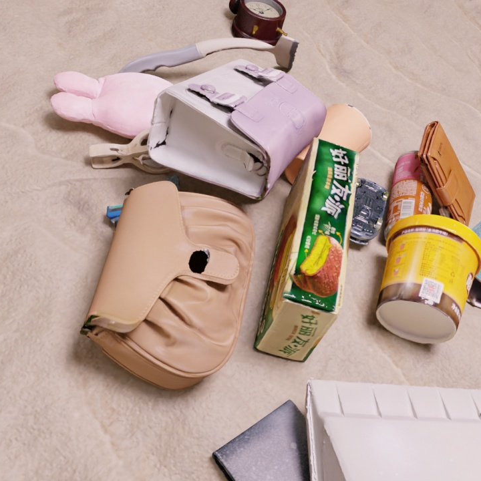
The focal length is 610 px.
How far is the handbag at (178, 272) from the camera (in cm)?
61.5
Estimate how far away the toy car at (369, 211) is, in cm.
81.3
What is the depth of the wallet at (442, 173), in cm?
84.8
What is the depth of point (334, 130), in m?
0.794
